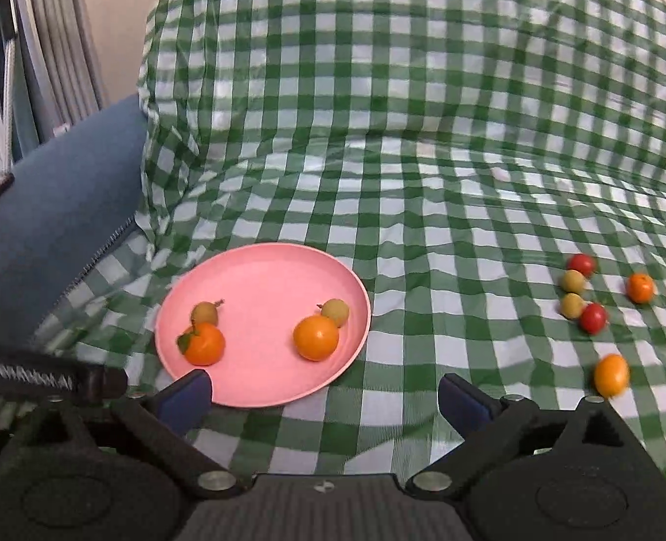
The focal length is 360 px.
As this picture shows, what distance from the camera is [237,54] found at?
0.553 meters

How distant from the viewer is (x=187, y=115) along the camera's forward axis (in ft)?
1.810

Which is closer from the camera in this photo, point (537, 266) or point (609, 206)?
point (537, 266)

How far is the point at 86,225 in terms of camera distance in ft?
1.206

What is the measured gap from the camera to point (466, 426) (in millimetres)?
105

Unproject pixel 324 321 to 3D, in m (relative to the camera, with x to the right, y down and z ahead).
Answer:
(-0.007, 0.043, 0.306)

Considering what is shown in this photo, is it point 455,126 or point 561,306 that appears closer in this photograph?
point 561,306

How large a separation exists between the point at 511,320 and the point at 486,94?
414 mm

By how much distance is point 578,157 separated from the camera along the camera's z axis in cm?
56.0

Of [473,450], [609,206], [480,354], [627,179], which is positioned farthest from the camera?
[627,179]

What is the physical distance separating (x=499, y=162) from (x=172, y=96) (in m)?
0.578

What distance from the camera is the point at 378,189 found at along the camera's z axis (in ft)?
1.708

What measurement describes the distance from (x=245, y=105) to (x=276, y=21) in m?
0.167

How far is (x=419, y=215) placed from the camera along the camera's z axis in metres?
0.470

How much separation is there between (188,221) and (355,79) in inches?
13.82

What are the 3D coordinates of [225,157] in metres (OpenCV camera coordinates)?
(-0.185, -0.198, 0.602)

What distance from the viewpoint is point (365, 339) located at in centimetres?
32.7

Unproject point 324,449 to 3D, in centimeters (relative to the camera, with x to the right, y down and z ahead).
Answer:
(-0.6, 13.3, 25.1)

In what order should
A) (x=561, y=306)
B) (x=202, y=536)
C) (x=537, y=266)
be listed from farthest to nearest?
(x=537, y=266)
(x=561, y=306)
(x=202, y=536)

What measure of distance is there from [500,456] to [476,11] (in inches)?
25.90

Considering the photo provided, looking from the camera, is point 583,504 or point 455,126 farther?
point 455,126

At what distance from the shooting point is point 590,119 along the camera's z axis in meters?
0.516

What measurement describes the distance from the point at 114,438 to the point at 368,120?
0.589m
